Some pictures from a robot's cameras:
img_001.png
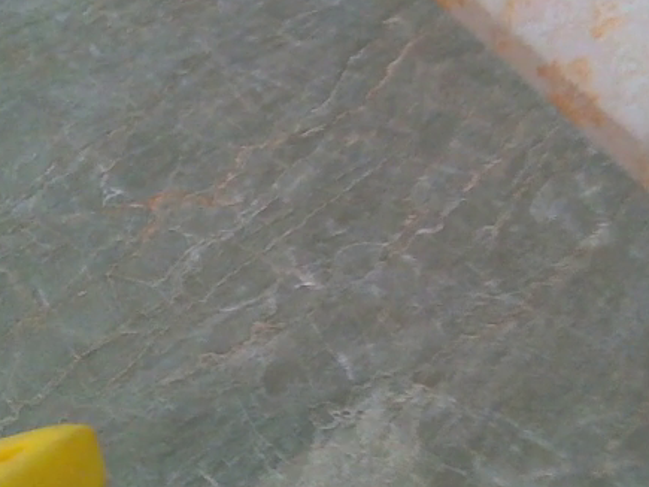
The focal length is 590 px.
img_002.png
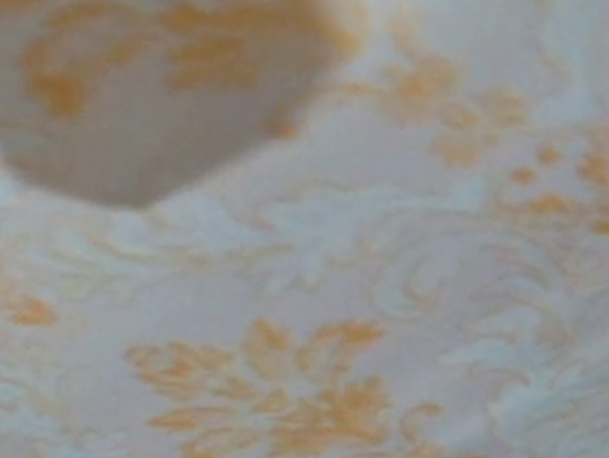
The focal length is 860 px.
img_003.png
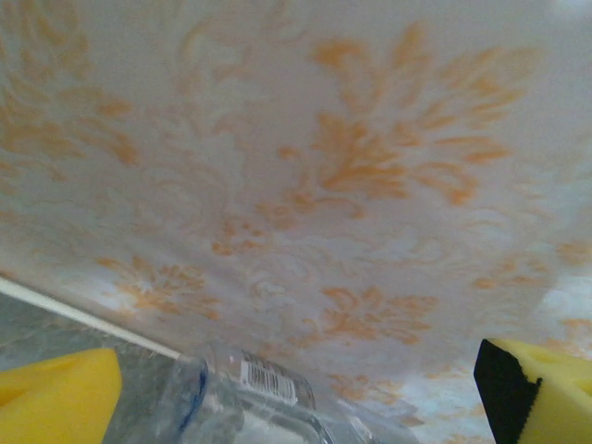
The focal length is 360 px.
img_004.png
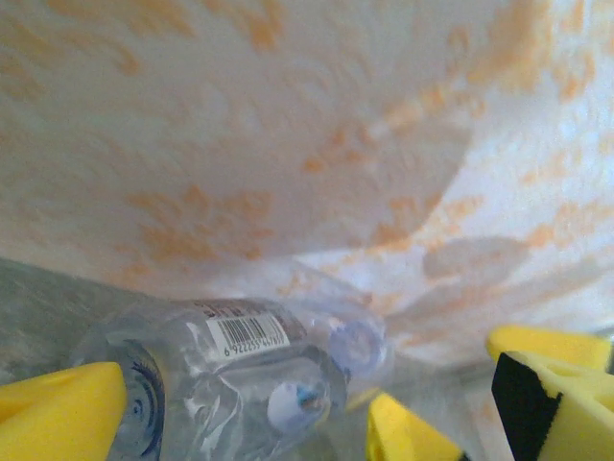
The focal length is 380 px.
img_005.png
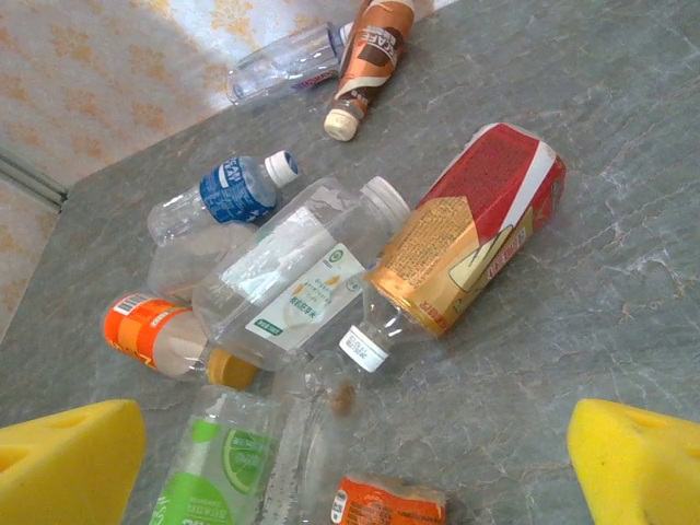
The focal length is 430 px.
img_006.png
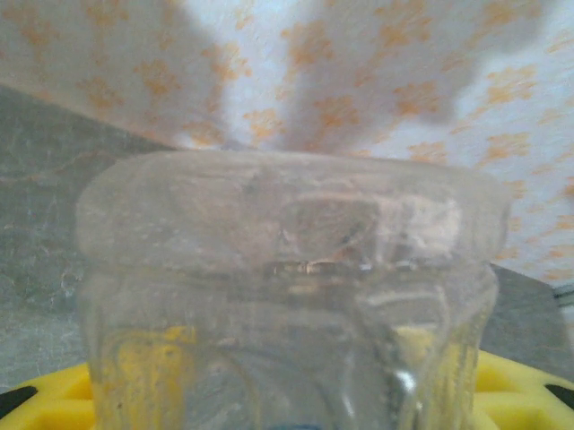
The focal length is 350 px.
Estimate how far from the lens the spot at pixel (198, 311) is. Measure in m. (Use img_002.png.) 0.141
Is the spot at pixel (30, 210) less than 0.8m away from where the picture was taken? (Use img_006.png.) yes
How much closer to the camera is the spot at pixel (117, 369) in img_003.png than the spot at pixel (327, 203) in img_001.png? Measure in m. 0.177
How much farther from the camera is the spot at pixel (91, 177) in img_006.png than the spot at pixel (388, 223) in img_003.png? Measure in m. 0.329
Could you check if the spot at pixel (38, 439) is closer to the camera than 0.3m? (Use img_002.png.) yes
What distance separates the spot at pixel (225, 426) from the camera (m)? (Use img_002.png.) 0.167
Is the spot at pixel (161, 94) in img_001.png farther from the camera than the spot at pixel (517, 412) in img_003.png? yes
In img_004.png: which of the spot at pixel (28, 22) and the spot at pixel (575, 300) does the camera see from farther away spot at pixel (575, 300)
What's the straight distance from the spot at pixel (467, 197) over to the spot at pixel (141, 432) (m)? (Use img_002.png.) 0.086
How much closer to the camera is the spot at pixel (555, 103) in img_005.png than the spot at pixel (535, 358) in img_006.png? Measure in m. 0.251
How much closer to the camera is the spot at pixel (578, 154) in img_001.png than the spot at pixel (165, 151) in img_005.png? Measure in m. 0.348
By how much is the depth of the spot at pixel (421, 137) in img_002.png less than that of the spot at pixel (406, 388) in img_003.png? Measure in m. 0.099
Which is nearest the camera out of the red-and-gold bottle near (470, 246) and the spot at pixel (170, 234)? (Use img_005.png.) red-and-gold bottle near (470, 246)
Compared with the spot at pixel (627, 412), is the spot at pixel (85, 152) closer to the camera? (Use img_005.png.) no
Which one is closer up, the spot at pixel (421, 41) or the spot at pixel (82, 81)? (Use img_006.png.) spot at pixel (421, 41)
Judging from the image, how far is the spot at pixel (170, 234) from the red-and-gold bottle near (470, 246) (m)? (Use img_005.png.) 0.306
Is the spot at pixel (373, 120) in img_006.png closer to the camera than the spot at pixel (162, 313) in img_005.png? no
